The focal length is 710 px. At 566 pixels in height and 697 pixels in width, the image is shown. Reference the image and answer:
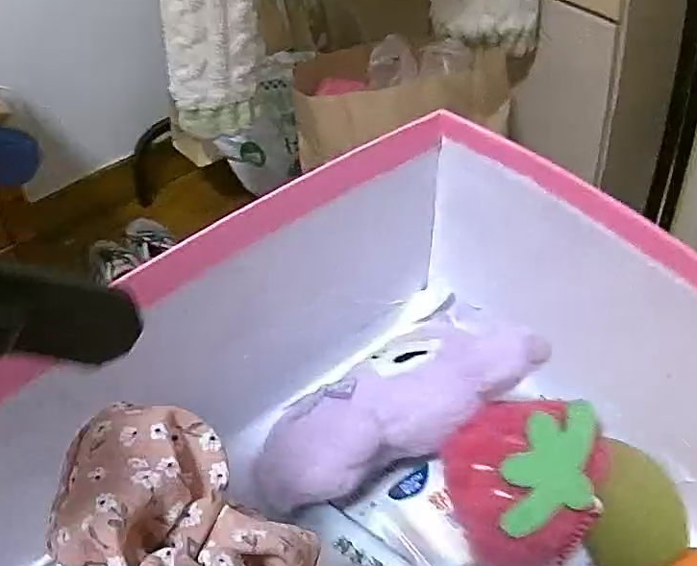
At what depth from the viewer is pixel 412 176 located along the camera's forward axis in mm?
286

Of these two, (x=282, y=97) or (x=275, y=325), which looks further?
(x=282, y=97)

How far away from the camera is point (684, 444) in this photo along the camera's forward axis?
0.827ft

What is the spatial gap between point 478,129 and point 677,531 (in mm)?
162

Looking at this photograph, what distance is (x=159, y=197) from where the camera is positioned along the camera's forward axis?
1.55 meters

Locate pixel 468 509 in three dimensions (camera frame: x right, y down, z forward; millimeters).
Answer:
(41, 71, 223)

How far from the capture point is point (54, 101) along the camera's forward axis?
131.1 centimetres

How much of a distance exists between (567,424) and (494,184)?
3.85 inches

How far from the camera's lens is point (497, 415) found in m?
0.24

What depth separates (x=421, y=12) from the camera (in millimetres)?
1178

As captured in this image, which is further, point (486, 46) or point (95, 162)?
point (95, 162)

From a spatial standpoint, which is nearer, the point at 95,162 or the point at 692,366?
the point at 692,366

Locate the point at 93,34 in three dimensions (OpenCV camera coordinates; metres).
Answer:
(-0.464, -0.508, 1.293)

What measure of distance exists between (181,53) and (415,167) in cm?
62.7

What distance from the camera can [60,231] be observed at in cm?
140.7

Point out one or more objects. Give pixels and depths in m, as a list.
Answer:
- pink floral cloth [174,530]: 0.128 m
- purple plush [385,410]: 0.246 m
- skewer plush [539,487]: 0.214 m

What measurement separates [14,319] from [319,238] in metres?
0.16

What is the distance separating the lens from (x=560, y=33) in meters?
1.06
